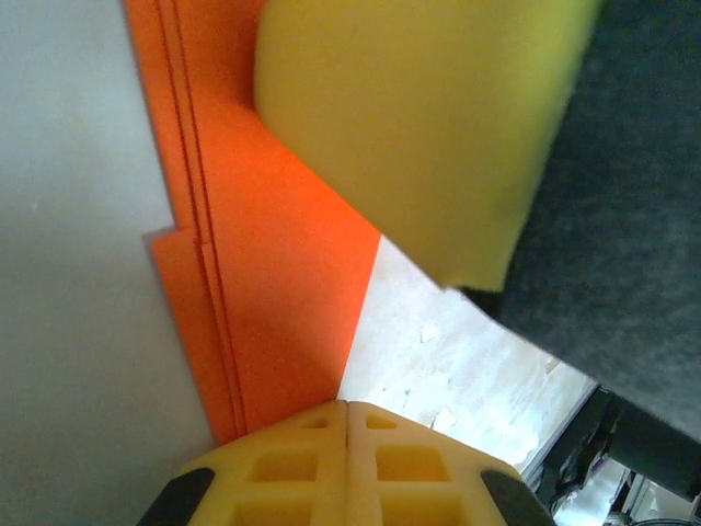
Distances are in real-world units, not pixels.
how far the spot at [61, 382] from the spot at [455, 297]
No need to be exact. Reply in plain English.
9 cm or so.
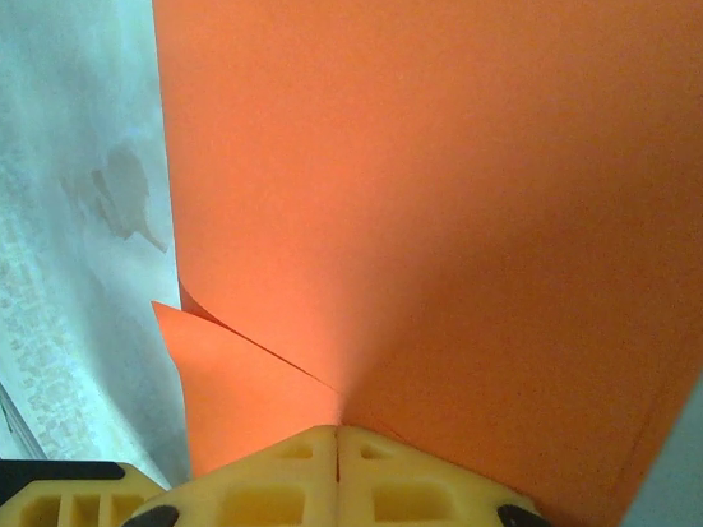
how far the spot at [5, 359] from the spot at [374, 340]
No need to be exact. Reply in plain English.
52 cm or so.
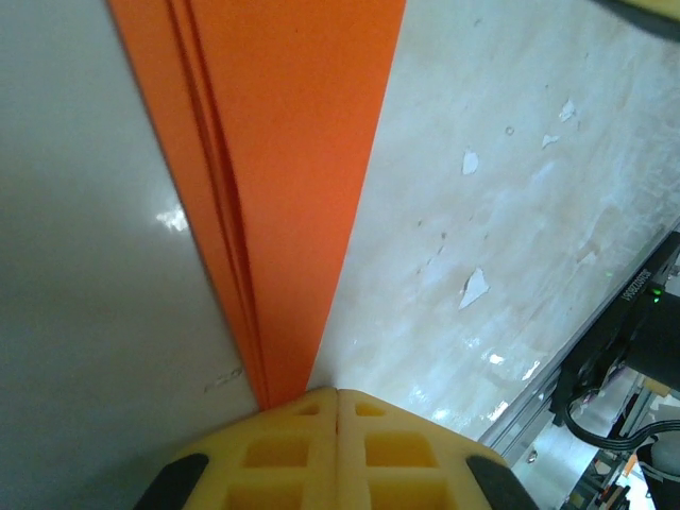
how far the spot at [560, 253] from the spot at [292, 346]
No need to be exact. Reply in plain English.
13 cm or so.
